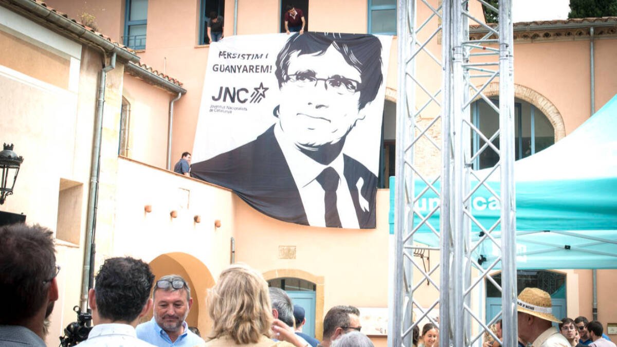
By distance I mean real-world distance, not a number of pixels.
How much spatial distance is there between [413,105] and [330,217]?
28.7ft

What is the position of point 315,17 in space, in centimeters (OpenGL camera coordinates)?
(17, 361, -1752)

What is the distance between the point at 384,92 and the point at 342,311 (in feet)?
37.5

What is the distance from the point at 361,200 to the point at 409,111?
8.75 m

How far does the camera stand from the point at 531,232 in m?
7.41

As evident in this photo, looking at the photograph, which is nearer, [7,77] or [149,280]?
[149,280]

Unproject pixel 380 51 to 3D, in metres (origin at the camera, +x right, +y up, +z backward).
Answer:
(1.53, 2.61, -16.17)

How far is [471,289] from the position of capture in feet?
20.4

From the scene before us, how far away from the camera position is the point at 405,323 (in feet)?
21.7

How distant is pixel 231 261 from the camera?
16.2m

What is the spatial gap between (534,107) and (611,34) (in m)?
2.14

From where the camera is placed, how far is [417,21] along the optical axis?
56.9 ft

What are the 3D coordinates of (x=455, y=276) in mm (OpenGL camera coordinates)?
(1190, -835, -6125)

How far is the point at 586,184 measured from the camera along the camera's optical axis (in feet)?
21.9

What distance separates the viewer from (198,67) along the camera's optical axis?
17.6 meters

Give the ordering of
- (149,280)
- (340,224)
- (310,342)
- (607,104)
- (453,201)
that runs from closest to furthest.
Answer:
(149,280)
(310,342)
(453,201)
(607,104)
(340,224)

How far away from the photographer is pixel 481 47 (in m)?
7.04

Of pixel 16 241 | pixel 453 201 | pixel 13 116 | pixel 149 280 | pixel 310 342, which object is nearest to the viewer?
pixel 16 241

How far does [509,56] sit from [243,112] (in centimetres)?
1051

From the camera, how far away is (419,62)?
16.8 m

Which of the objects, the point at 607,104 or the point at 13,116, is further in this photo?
the point at 13,116

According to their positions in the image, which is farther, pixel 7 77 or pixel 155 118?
pixel 155 118

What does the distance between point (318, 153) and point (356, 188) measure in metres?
1.08
